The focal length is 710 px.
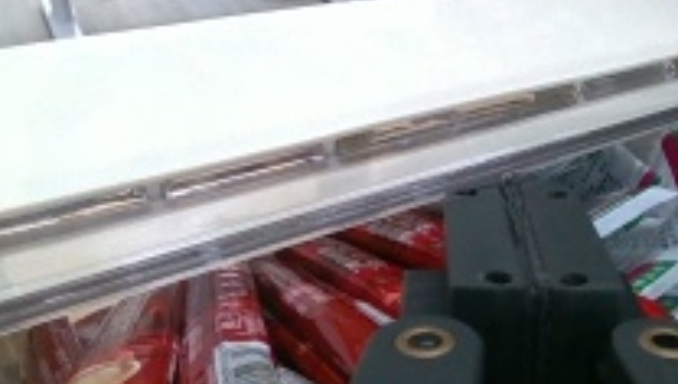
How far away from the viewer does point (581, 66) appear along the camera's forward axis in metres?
0.226

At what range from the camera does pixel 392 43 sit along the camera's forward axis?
22.4 cm

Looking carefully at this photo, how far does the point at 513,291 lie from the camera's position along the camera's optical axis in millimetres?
84

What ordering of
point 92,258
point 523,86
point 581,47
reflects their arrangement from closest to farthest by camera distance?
point 92,258 < point 523,86 < point 581,47

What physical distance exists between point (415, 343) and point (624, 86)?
0.188 meters

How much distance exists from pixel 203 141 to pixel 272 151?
16 millimetres

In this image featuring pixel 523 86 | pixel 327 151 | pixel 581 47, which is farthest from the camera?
pixel 581 47

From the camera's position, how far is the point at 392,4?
24.3cm

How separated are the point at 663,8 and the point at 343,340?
0.199 m

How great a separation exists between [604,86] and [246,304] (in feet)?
0.451

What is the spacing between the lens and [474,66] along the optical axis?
21.8 cm

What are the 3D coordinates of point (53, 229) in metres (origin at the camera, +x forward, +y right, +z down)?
(0.160, -0.059, 0.008)

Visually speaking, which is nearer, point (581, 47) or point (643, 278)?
point (643, 278)

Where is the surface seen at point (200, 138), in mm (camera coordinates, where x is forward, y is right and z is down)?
(179, -32, -13)

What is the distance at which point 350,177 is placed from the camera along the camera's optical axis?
0.176 metres

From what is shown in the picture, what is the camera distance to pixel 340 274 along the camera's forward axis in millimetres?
196

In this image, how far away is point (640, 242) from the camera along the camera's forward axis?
230mm

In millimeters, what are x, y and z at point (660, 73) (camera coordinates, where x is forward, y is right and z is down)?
(240, 114, -43)

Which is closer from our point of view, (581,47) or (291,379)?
(291,379)

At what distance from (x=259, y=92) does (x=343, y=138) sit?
26 millimetres

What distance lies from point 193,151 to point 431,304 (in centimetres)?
9.7

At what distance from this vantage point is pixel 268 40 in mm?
216

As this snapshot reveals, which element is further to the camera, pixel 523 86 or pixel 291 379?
pixel 523 86
